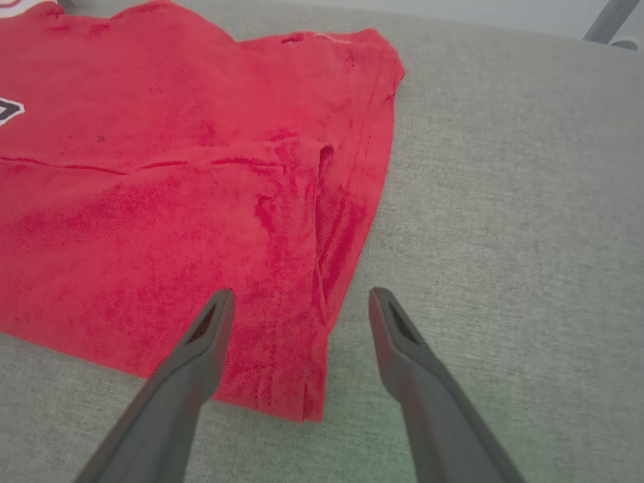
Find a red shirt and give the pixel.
(99, 221)

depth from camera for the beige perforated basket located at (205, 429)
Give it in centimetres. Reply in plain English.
I can't tell, because I don't see any beige perforated basket.

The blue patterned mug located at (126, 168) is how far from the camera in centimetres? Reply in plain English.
I'd need a view that shows the blue patterned mug, and this one doesn't.

